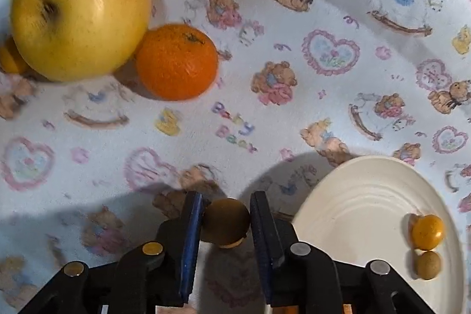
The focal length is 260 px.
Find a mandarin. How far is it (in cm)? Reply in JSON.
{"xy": [176, 58], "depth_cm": 13.8}
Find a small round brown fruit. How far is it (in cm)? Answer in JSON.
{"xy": [429, 264], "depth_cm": 13.1}
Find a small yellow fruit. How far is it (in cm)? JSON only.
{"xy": [12, 62], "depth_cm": 12.4}
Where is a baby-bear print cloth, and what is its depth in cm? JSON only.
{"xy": [355, 41], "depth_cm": 14.0}
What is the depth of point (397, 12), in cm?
11.3
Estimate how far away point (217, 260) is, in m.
0.123
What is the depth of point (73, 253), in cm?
10.3
